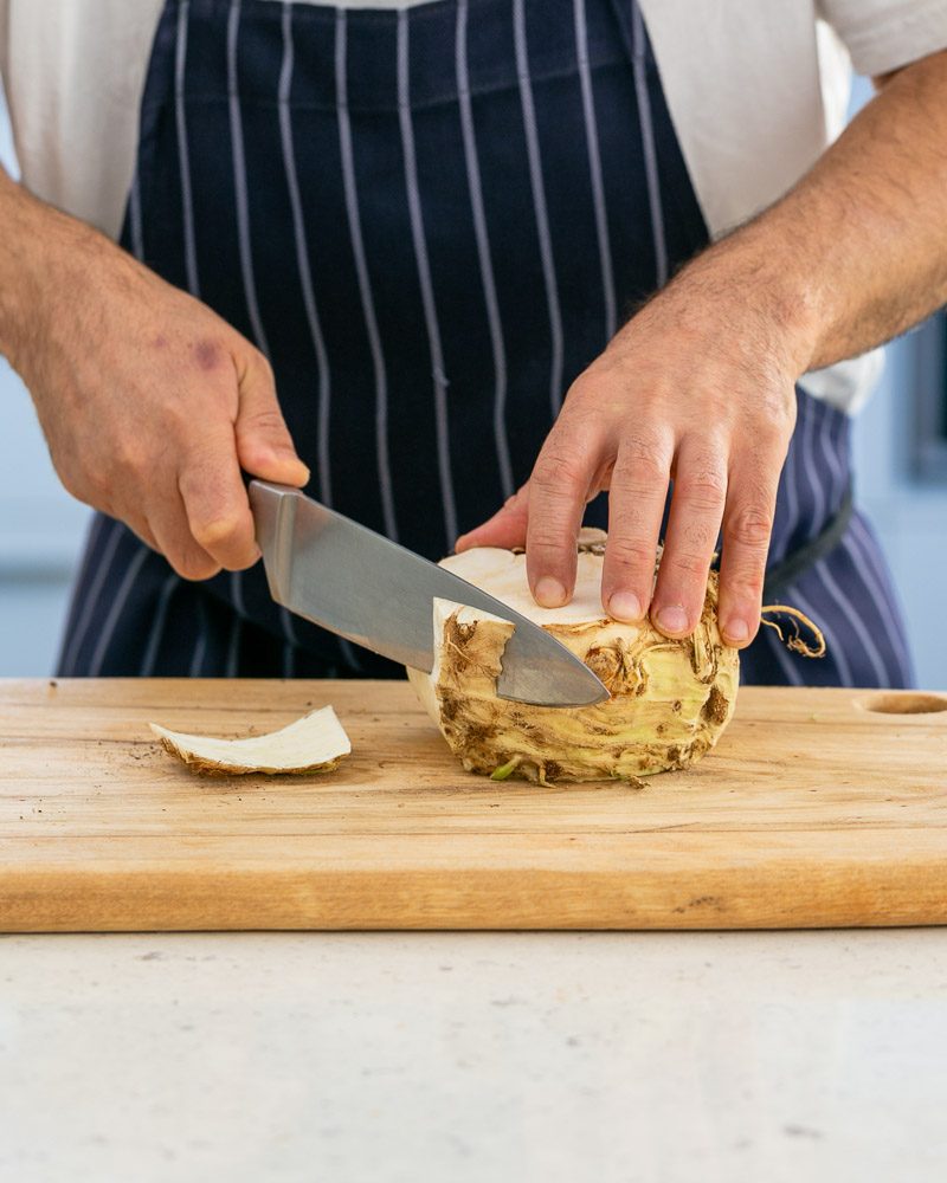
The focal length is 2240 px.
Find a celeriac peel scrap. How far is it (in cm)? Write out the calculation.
Location: (265, 749)
Endpoints: (171, 751), (350, 744)
Span in pixels = sqrt((350 - 171)^2 + (751 - 744)^2) = 179 px
Actual span: about 7.4 cm
Depth = focal length * actual span / span in pixels = 2240 * 7.4 / 179 = 92.6 cm
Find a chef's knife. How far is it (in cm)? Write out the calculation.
Location: (395, 598)
Endpoints: (253, 516), (598, 700)
Span in pixels = sqrt((598 - 253)^2 + (700 - 516)^2) = 391 px
Actual span: about 16.4 cm
Depth = focal length * actual span / span in pixels = 2240 * 16.4 / 391 = 94.0 cm
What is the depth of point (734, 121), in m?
1.08
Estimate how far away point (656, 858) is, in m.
0.81
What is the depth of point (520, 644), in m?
0.90
